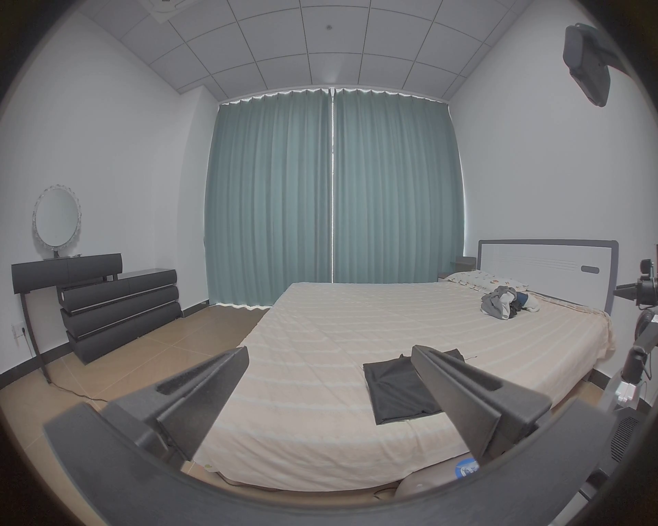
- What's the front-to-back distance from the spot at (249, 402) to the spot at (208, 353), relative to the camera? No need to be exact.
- 74 centimeters
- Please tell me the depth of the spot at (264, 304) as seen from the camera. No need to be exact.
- 209 centimeters
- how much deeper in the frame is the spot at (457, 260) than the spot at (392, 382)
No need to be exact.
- 160 centimeters
